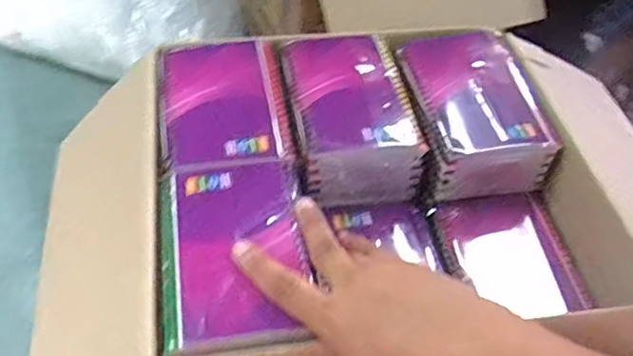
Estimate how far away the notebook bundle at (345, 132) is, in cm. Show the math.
Opposite edges: (339, 35), (375, 203)
Physical size ≈ 13.9 cm
Size in pixels = √((375 − 339)² + (203 − 35)²) = 172 px
Focal length ≈ 610 px
Depth = focal length × physical size ÷ size in pixels = 610 × 13.9 ÷ 172 = 49.3 cm
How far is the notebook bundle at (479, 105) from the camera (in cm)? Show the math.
Opposite edges: (459, 33), (506, 193)
Physical size ≈ 13.8 cm
Size in pixels = √((506 − 459)² + (193 − 33)²) = 167 px
Depth = focal length × physical size ÷ size in pixels = 610 × 13.8 ÷ 167 = 50.4 cm
